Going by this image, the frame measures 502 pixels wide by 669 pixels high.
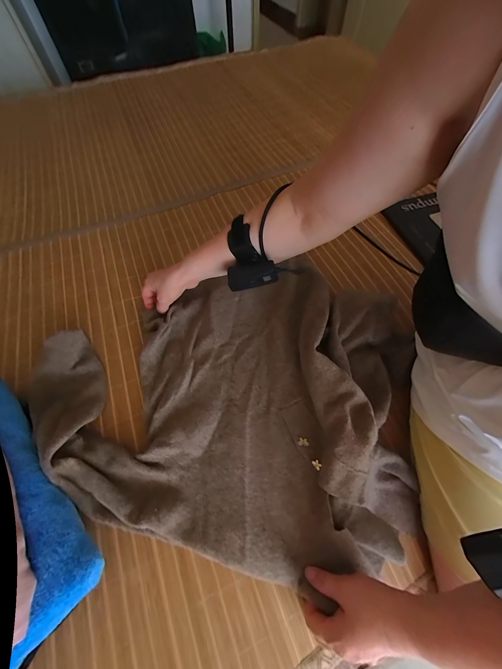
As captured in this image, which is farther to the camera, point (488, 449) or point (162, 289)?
point (162, 289)

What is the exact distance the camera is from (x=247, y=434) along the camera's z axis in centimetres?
38.0

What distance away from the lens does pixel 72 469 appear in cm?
33.0

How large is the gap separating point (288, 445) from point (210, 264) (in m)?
0.298

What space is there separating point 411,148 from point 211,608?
511 mm

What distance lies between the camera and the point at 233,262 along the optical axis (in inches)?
15.49

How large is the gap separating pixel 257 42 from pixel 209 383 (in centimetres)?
201.0

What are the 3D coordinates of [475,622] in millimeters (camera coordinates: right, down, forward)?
(185, 238, 210)

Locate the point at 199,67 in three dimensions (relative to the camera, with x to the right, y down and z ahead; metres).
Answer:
(-0.186, -0.961, 0.918)

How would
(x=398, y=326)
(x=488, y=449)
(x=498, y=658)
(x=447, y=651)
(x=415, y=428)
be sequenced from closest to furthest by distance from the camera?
(x=498, y=658) → (x=447, y=651) → (x=488, y=449) → (x=415, y=428) → (x=398, y=326)

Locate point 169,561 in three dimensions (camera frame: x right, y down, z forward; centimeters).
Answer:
(-10.2, 28.6, 32.1)

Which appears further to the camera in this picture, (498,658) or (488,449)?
(488,449)

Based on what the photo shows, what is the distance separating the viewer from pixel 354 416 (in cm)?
34.3

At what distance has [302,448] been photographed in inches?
14.57

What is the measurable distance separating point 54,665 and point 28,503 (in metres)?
0.182

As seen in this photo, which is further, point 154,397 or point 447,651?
point 154,397

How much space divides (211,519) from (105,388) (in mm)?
255

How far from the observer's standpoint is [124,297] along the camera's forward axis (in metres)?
0.511

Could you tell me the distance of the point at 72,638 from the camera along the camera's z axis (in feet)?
0.950

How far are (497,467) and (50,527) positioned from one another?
0.499 metres

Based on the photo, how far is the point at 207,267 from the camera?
0.401 meters

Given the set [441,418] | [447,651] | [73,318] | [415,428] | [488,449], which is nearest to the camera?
[447,651]

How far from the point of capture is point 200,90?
0.894m
